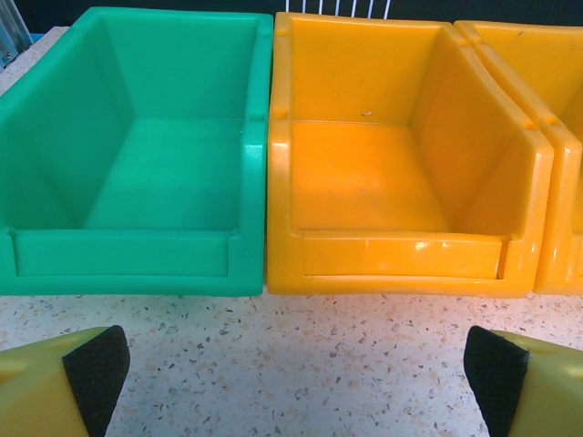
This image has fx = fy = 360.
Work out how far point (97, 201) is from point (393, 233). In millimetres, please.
181 mm
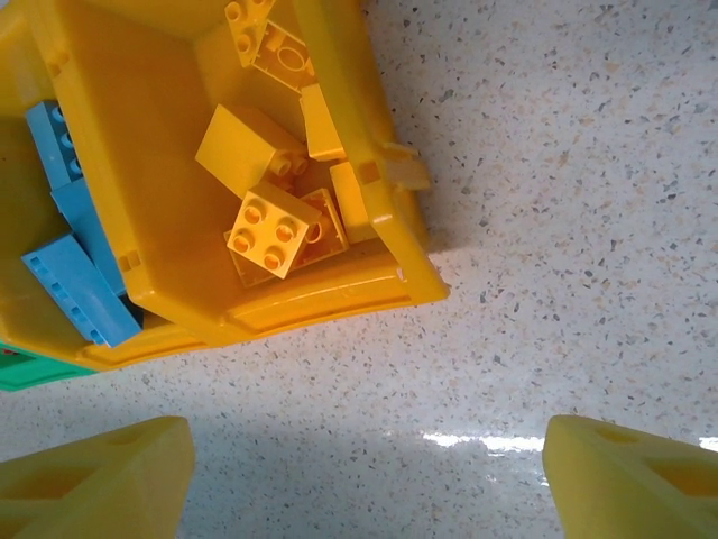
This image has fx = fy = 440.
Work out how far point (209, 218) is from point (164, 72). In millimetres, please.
77 mm
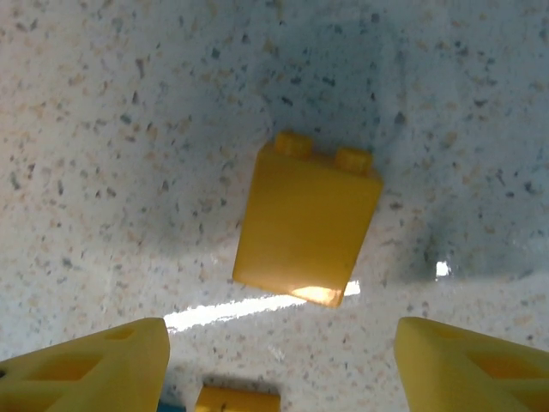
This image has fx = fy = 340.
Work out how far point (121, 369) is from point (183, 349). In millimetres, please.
63 mm
